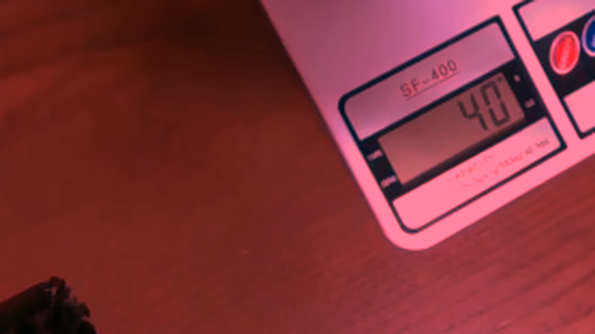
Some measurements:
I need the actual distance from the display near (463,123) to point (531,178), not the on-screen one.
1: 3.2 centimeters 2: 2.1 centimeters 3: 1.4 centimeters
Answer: 1
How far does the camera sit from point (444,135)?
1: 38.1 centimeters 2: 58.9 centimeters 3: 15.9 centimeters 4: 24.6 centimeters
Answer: 4
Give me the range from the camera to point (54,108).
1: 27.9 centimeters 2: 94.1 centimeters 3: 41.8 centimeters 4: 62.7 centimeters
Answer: 1
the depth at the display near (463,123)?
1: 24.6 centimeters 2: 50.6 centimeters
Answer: 1
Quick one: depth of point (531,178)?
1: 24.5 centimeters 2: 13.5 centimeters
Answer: 1
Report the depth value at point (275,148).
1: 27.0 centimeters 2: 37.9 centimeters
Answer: 1
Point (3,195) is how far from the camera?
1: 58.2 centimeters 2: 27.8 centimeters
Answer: 2
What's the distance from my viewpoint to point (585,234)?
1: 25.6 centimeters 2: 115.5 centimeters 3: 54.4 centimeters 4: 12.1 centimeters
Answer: 1
